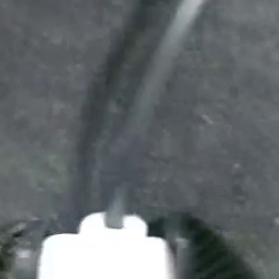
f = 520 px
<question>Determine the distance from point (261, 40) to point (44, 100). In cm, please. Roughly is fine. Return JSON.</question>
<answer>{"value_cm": 4}</answer>
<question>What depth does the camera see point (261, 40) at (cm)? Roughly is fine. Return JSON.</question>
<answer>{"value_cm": 11}</answer>
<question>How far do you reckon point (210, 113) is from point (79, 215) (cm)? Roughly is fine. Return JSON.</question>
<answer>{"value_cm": 4}</answer>
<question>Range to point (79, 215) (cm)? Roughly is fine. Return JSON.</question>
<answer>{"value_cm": 12}</answer>
